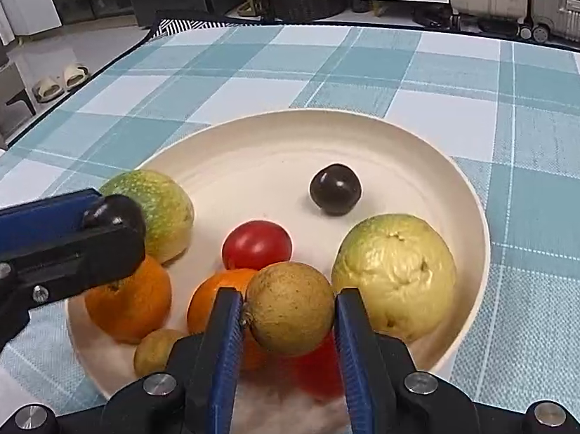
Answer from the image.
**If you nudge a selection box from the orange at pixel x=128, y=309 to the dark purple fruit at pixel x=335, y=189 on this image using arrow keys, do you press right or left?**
right

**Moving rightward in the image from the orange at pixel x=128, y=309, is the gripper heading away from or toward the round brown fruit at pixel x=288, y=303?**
toward

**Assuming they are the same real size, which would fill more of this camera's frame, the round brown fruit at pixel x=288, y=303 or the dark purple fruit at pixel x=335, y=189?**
the round brown fruit

